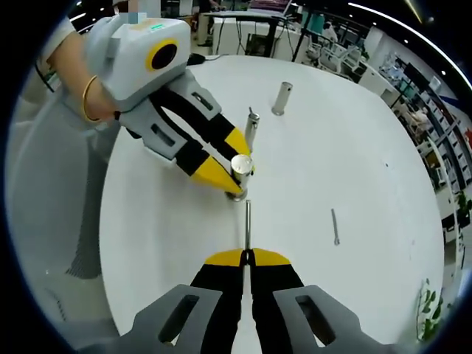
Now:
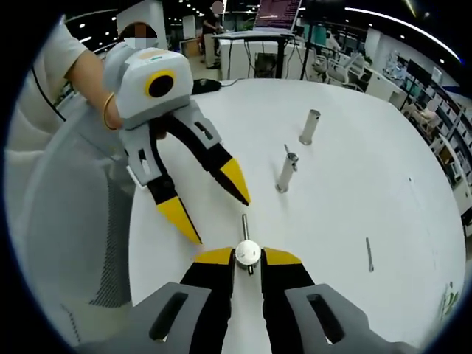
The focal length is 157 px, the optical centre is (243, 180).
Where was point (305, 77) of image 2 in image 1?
[296, 62]
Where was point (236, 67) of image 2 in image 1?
[225, 45]
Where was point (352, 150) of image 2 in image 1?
[326, 127]
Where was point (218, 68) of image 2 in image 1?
[210, 46]
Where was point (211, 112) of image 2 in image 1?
hidden
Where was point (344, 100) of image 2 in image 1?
[328, 84]
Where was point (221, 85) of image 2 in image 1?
[205, 59]
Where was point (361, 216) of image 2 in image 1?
[328, 187]
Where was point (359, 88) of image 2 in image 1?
[351, 80]
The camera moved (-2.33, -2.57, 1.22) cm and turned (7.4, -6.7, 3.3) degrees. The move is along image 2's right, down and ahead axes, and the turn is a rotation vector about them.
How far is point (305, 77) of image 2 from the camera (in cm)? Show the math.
In image 1: (296, 62)
Lens distortion: too large to triangulate
Depth ≈ 171.1 cm
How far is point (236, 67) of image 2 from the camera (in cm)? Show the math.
In image 1: (225, 45)
Lens distortion: too large to triangulate
Depth ≈ 159.3 cm
